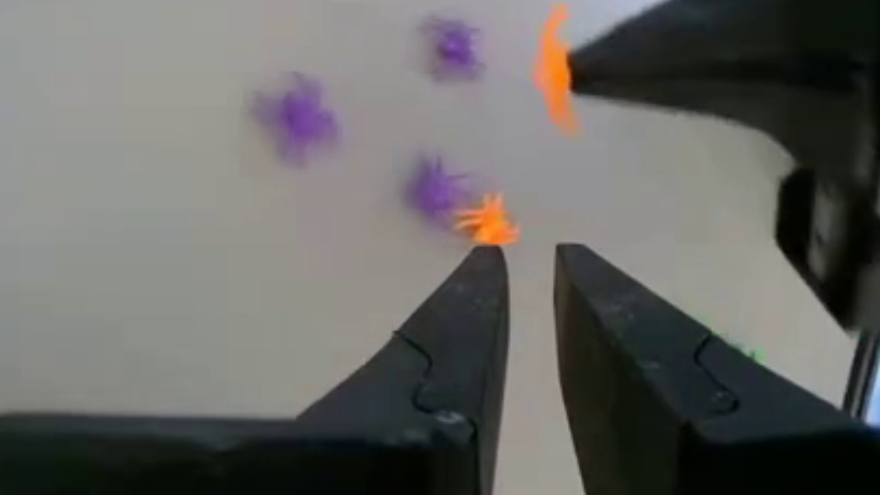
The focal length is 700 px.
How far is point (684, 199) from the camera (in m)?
0.38
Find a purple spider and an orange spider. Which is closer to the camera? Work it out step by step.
Purple spider: pixel (297, 117), depth ~ 25.2 cm
Orange spider: pixel (561, 115), depth ~ 33.2 cm
Depths: 25.2 < 33.2
Closer: purple spider
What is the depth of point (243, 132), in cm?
23.9
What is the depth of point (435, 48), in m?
0.29
